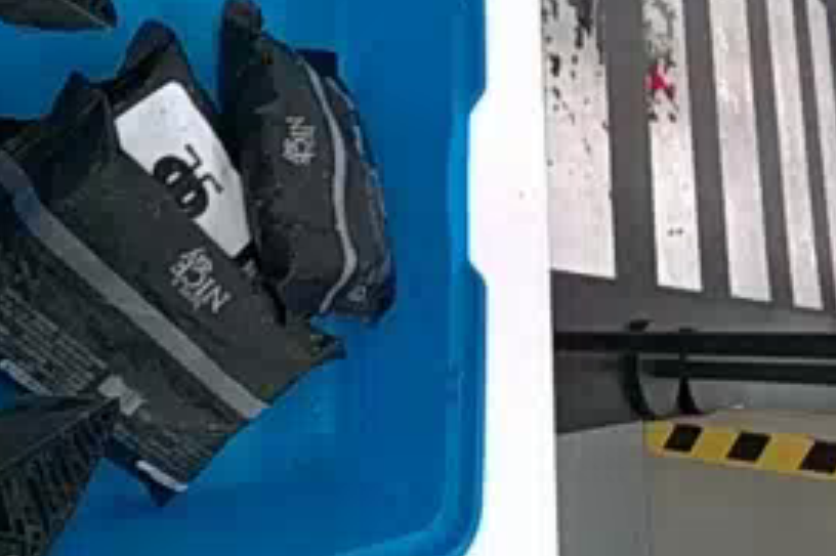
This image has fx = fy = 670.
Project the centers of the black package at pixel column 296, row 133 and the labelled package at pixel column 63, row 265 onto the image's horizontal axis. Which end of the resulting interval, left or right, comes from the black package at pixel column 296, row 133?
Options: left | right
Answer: right
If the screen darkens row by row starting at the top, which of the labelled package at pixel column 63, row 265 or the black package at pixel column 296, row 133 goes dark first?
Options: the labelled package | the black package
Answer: the black package
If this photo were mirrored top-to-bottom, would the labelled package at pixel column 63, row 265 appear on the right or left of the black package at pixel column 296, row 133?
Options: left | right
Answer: left
